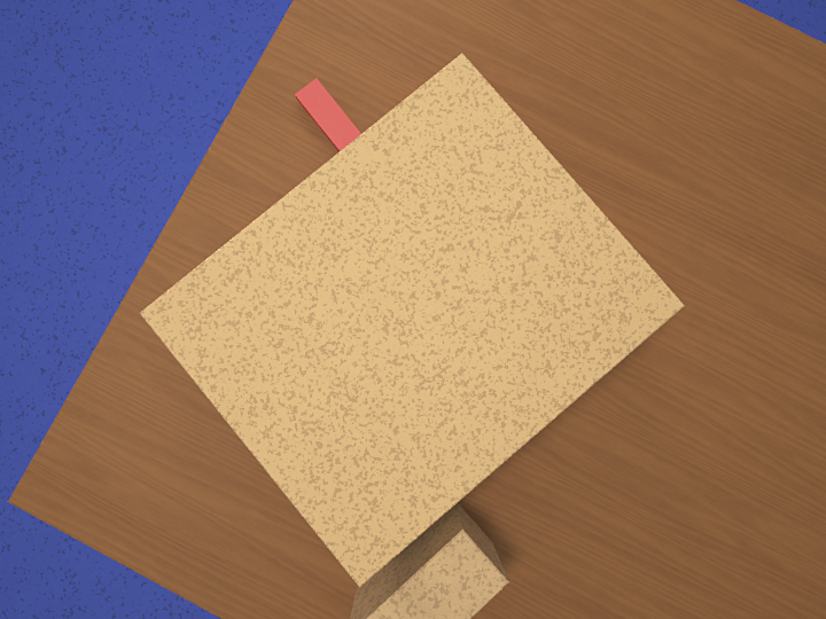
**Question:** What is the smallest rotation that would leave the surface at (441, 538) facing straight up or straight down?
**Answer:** 90°

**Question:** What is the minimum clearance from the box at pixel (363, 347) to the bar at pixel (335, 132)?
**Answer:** 0.7 centimetres

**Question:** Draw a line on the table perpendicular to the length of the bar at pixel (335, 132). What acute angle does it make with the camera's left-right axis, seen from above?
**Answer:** 42°

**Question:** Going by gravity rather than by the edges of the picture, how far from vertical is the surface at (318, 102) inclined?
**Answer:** 90°

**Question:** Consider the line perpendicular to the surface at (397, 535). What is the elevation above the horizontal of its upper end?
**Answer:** 90°

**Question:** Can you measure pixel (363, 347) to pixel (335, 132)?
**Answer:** 15.1 centimetres

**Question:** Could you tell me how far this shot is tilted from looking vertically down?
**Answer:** 4°

